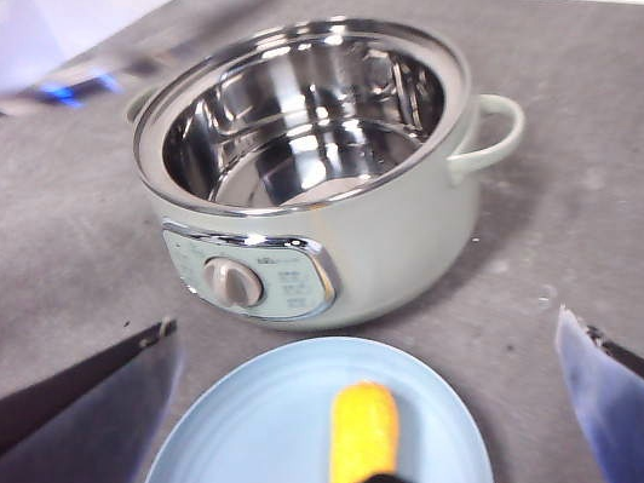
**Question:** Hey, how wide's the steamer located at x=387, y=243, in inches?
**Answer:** That'd be about 9.6 inches.

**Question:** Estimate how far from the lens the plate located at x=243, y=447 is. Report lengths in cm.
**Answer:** Depth: 34.7 centimetres.

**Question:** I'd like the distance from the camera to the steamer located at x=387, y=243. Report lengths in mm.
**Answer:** The steamer located at x=387, y=243 sits about 338 millimetres away.

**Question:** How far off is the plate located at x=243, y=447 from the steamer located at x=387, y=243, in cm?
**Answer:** roughly 15.9 centimetres

